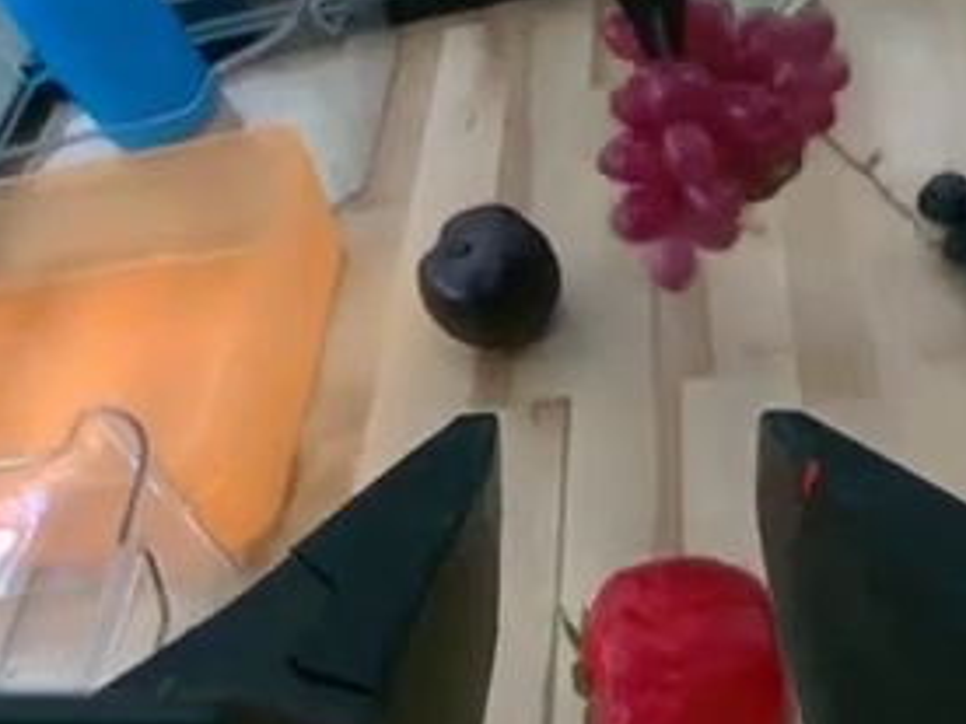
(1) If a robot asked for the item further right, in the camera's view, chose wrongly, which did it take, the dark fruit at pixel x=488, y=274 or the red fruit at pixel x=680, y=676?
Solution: the dark fruit
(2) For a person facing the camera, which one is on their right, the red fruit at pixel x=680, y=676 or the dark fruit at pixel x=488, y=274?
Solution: the dark fruit
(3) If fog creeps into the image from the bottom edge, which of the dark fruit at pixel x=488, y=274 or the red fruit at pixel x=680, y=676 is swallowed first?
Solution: the red fruit
